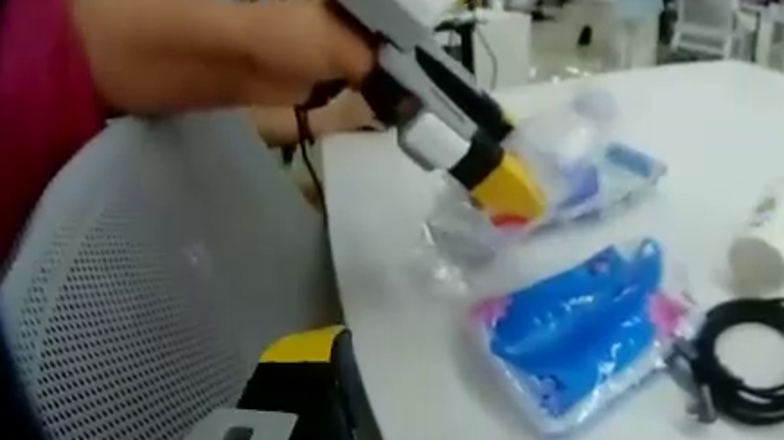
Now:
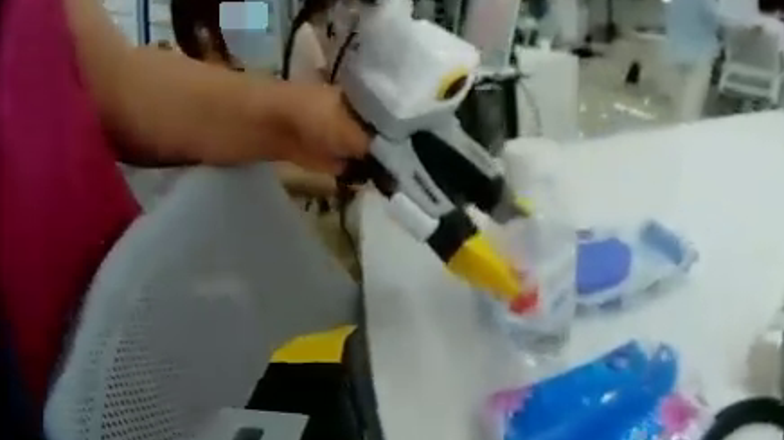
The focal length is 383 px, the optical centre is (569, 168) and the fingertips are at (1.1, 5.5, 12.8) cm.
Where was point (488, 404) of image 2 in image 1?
[469, 315]
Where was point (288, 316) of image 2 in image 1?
[254, 264]
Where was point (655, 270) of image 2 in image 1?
[625, 184]
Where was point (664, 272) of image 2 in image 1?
[634, 184]
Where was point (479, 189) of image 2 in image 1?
[472, 107]
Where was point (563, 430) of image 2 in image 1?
[552, 333]
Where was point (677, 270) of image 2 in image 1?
[645, 183]
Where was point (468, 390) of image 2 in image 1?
[446, 303]
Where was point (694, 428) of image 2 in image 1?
[686, 325]
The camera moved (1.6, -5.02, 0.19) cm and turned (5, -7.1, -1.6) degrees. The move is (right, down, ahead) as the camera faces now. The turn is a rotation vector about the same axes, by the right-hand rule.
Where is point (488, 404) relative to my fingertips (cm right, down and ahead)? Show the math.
Match in image 1: (469, 315)
Lens distortion: too large to triangulate
Estimated depth ~ 22.4 cm
Right of the camera ~ -5.6 cm
Down from the camera ~ 16.4 cm
Offset = (right, down, depth) - fingertips = (-5.6, 16.4, 22.4) - (1.1, 5.5, 12.8) = (-6.7, 10.9, 9.6) cm
Between the fingers? no
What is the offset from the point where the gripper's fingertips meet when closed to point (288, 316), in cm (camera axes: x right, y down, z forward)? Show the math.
Match in image 1: (254, 264)
Lens distortion: too large to triangulate
Estimated depth ~ 23.2 cm
Right of the camera ~ -22.9 cm
Down from the camera ~ 12.1 cm
Offset = (right, down, depth) - fingertips = (-22.9, 12.1, 23.2) - (1.1, 5.5, 12.8) = (-24.0, 6.6, 10.4) cm
Between the fingers? no
